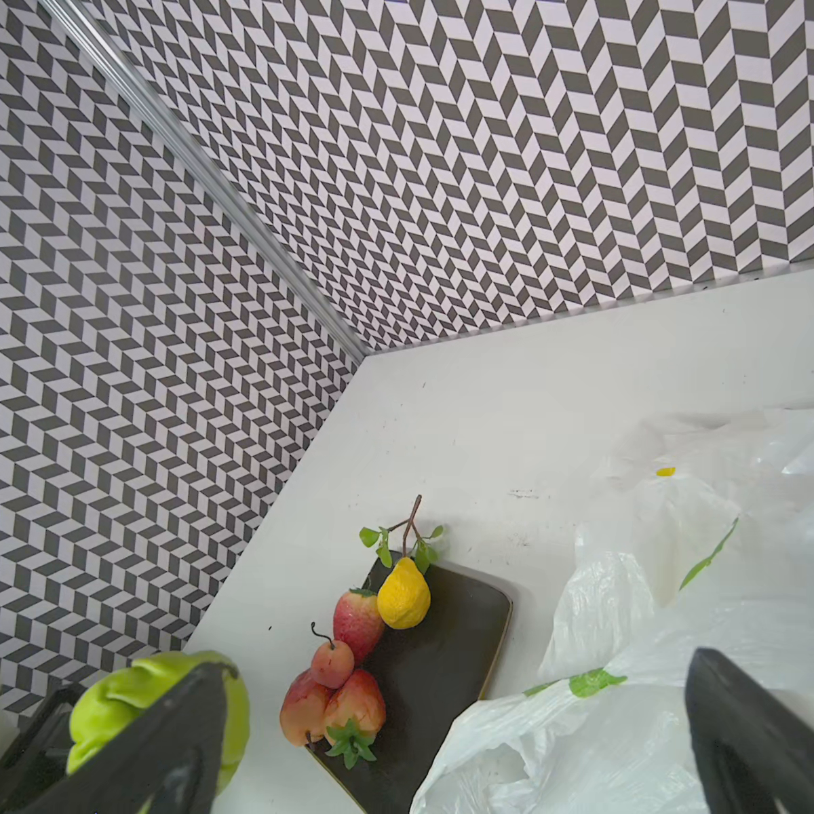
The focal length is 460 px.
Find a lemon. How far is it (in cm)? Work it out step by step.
Pixel: (403, 592)
Edges: (384, 582), (428, 610)
Span in pixels = √((428 − 384)² + (610 − 582)²) = 52 px
Actual span ≈ 4.7 cm
Depth = focal length × actual span / span in pixels = 460 × 4.7 / 52 = 41.6 cm
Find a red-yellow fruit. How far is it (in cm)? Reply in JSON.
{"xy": [303, 711], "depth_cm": 39.9}
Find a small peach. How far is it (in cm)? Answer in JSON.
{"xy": [332, 662], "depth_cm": 41.2}
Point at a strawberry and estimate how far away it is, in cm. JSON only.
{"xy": [357, 625], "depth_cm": 43.5}
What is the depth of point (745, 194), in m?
0.457
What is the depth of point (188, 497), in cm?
74.7
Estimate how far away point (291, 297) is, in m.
0.881
